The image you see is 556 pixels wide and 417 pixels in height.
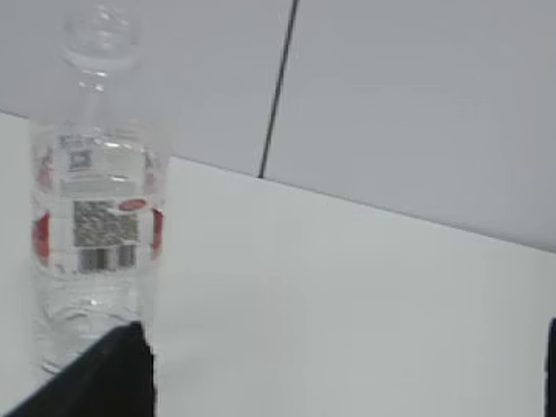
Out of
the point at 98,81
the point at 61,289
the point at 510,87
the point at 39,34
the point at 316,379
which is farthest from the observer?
the point at 39,34

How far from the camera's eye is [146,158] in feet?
1.150

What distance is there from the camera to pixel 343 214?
628mm

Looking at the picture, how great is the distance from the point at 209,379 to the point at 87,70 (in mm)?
215

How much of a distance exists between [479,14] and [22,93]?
385 mm

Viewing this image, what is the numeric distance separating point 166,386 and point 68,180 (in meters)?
0.164

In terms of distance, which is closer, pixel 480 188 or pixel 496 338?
pixel 496 338

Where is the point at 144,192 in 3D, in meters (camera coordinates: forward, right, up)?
(0.353, -0.060, 0.007)

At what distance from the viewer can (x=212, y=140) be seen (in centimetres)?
65.3

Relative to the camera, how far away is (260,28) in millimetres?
583

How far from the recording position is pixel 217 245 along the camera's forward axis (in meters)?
0.570

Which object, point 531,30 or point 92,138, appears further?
point 531,30

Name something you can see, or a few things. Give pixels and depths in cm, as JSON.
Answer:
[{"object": "bottle", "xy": [96, 203], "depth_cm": 35.0}]

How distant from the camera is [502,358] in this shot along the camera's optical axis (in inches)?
20.49

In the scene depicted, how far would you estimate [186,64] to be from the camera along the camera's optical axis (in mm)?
616

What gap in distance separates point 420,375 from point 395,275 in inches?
3.92

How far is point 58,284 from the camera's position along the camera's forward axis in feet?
1.267

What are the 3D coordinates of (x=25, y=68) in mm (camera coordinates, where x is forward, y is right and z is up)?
(656, -206, 115)
